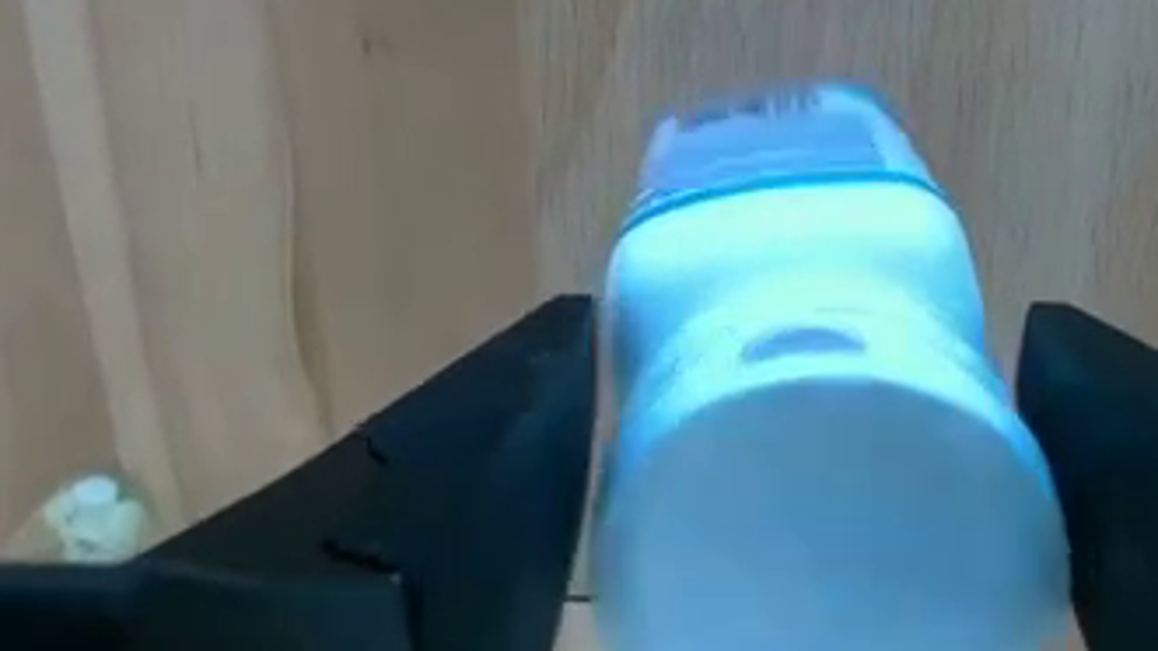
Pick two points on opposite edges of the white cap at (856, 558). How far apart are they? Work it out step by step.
True size ≈ 3.7 cm
Opposite edges: (599, 613), (1058, 515)
Size in pixels = √((1058 - 599)² + (613 - 515)²) = 469 px
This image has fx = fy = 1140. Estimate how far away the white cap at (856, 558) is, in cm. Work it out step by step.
Depth = focal length × true size / size in pixels = 1140 × 3.7 / 469 = 9.0 cm
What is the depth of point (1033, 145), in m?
0.17
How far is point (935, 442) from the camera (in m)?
0.08
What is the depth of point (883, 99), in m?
0.17
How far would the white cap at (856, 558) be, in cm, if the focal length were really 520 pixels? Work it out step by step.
Depth = focal length × true size / size in pixels = 520 × 3.7 / 469 = 4.1 cm
